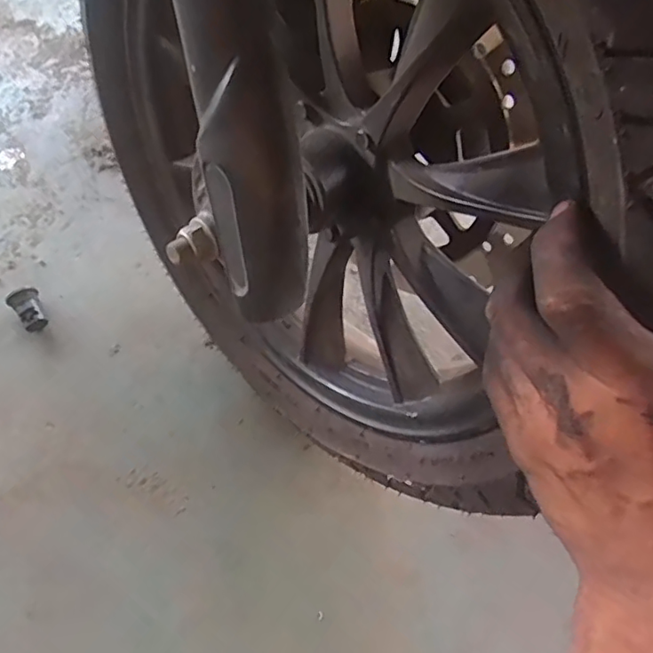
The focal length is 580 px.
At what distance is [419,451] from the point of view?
1.171ft

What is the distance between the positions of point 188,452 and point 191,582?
0.101 metres

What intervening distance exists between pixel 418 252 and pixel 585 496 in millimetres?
153

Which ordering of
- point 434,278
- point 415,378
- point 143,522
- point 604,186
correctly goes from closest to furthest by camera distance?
point 604,186, point 434,278, point 415,378, point 143,522

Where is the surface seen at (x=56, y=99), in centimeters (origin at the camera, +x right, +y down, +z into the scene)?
(-30.7, -25.9, 66.3)

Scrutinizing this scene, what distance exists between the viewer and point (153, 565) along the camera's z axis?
0.457 meters

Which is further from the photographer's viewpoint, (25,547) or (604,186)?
(25,547)

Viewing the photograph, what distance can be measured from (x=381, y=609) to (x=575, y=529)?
0.903ft

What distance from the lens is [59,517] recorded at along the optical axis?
0.466 meters

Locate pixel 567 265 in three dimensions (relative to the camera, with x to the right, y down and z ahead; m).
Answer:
(0.076, -0.019, 0.185)

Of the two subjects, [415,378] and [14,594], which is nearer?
[415,378]

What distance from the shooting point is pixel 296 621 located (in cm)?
44.5

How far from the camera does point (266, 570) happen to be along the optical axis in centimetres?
45.9

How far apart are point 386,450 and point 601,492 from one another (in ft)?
0.625

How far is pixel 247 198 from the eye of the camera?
0.247m

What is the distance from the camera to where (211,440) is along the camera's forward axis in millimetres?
501

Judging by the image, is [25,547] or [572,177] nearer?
[572,177]

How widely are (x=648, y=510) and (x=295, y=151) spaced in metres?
0.186

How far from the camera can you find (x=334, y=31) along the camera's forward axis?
27.9 cm

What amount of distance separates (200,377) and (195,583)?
0.168m

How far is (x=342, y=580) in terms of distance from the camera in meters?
0.456

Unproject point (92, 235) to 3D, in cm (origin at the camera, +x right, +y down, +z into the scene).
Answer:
(-23.5, -9.1, 58.8)

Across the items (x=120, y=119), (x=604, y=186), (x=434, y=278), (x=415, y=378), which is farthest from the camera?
(x=120, y=119)
